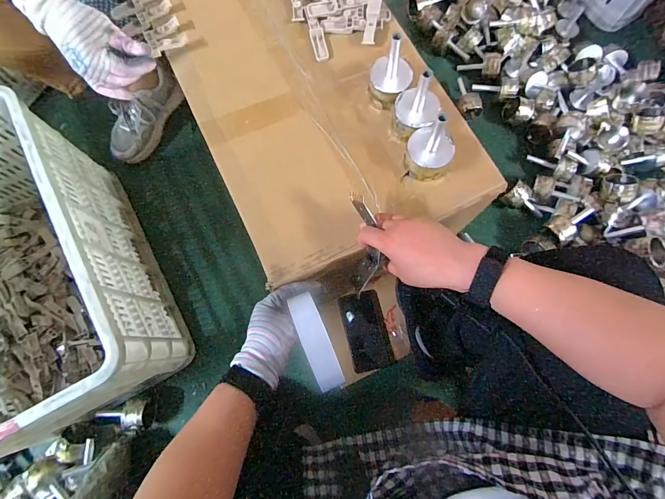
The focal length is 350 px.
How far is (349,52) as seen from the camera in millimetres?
566

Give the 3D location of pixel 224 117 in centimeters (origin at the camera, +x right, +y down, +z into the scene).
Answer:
(-16.5, -20.2, 54.1)

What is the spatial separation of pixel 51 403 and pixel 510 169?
103.0cm

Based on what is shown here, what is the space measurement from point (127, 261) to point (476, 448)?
0.686m

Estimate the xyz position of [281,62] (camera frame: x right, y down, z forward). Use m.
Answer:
(-0.082, -0.302, 0.574)

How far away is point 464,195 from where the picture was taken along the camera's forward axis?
490mm

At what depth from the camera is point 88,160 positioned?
773mm

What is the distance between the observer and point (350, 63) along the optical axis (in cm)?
56.0

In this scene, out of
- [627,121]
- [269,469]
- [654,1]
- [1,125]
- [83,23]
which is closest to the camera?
[269,469]

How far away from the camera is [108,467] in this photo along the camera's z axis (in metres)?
0.660

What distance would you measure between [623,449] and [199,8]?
0.828m

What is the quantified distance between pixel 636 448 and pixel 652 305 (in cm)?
16.3

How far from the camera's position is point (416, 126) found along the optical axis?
482mm

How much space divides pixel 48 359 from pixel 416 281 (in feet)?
2.629

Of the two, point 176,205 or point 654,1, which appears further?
point 654,1

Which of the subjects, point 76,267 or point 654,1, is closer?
point 76,267

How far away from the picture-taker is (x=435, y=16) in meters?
0.971

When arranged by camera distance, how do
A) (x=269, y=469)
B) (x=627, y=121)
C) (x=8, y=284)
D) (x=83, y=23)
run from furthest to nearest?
1. (x=627, y=121)
2. (x=8, y=284)
3. (x=83, y=23)
4. (x=269, y=469)

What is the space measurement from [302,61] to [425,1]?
622 millimetres

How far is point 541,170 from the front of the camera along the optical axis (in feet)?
2.879

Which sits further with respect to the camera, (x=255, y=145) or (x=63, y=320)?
(x=63, y=320)

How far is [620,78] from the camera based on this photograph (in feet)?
2.981

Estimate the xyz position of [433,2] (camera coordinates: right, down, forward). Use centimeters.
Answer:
(27.3, -66.6, 95.9)
